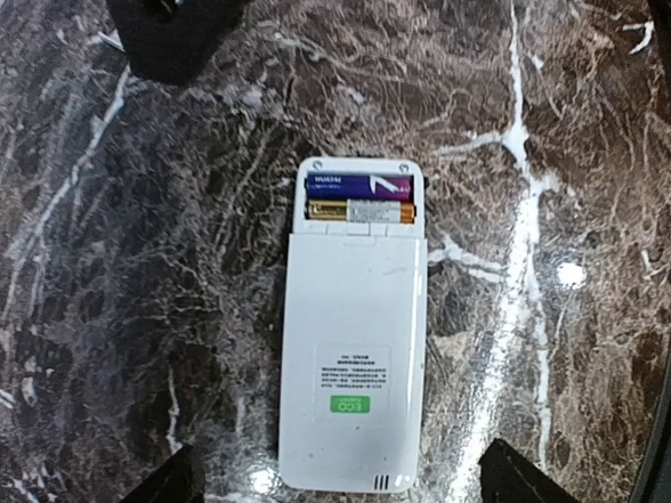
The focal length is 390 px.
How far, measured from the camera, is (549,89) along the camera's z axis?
17.9 centimetres

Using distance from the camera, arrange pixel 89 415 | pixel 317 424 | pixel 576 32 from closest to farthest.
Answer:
pixel 317 424, pixel 89 415, pixel 576 32

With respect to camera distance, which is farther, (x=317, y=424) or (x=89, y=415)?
(x=89, y=415)

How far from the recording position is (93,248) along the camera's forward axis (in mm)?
174

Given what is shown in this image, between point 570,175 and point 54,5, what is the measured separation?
38.7 cm

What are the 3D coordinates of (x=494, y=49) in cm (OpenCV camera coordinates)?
(8.8, -11.2, 18.5)

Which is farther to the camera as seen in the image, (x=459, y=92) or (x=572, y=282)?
(x=459, y=92)

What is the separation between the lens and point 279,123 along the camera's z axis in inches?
7.13

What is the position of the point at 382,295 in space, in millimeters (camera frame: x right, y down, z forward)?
(18, 17, 147)

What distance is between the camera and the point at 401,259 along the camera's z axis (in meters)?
0.150

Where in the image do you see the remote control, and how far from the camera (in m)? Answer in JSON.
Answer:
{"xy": [350, 362], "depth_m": 0.142}

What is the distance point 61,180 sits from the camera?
0.601ft

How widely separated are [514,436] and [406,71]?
0.183m

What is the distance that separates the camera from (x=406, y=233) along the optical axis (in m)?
0.153

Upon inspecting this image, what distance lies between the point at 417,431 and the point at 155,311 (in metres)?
0.125

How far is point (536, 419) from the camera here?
0.489 feet

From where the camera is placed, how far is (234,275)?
0.551 ft

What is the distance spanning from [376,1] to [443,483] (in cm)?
25.1
